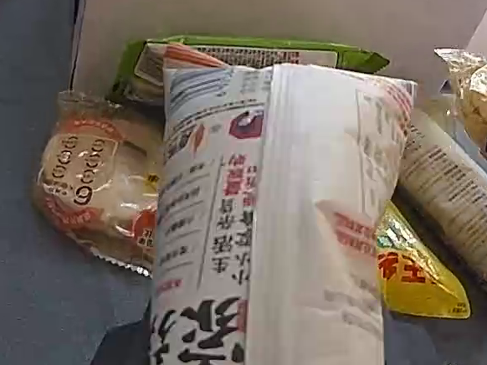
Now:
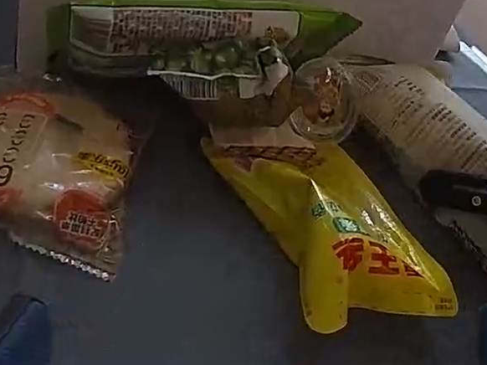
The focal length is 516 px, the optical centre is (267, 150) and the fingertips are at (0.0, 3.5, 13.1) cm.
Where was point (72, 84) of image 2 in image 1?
[133, 112]
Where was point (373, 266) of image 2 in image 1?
[405, 276]
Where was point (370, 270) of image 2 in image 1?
[402, 279]
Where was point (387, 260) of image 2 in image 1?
[416, 271]
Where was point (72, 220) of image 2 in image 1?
[147, 236]
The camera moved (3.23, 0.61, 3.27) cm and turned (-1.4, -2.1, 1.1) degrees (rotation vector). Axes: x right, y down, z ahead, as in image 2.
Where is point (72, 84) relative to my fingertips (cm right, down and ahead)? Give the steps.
In image 1: (133, 112)
Lens distortion: too large to triangulate
Estimated depth ≈ 23.6 cm
Right of the camera ≈ -9.4 cm
Down from the camera ≈ -3.2 cm
From the fingertips = (right, down, depth) − fingertips = (-9.4, -3.2, 23.6) − (0.0, 3.5, 13.1) = (-9.4, -6.7, 10.5) cm
Between the fingers? no
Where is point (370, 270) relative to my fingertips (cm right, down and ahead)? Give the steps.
In image 1: (402, 279)
Lens distortion: too large to triangulate
Estimated depth ≈ 19.2 cm
Right of the camera ≈ 4.0 cm
Down from the camera ≈ 4.6 cm
From the fingertips = (right, down, depth) − fingertips = (4.0, 4.6, 19.2) − (0.0, 3.5, 13.1) = (4.0, 1.1, 6.1) cm
Between the fingers? no
